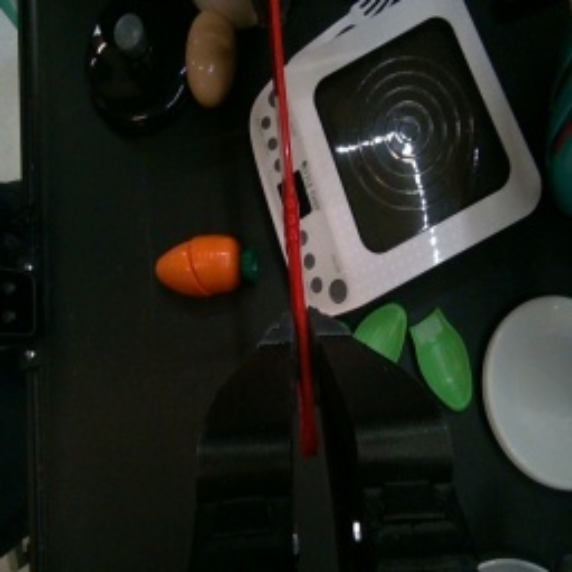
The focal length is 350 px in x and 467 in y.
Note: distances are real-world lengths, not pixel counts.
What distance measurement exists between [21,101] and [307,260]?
11.52 inches

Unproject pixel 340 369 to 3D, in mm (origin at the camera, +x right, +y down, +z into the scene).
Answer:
(14, 17, 94)

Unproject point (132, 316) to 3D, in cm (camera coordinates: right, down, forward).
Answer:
(-12.4, 1.9, 28.1)

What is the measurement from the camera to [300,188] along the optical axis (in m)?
0.25

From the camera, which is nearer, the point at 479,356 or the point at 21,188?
the point at 479,356

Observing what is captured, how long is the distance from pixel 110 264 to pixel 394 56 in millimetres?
254

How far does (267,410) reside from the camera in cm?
7.7

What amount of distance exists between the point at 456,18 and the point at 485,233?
12.0 cm

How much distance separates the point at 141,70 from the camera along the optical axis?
11.52 inches

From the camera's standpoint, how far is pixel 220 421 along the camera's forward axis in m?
0.07

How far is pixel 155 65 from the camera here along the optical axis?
0.957 feet

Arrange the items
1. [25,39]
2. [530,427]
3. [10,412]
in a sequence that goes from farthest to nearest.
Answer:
[25,39] → [10,412] → [530,427]

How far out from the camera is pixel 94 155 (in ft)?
1.01

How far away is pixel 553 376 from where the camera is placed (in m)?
0.23

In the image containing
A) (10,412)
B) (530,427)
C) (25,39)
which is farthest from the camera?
(25,39)

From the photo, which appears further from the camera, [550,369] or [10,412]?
[10,412]

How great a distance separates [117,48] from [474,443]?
36.5cm

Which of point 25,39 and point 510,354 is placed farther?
point 25,39

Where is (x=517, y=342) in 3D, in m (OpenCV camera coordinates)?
(0.158, 0.030, 0.240)

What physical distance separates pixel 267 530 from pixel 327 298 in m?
0.18

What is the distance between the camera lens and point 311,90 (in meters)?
0.25

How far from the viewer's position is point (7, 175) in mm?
307

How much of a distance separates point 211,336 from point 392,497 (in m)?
0.22
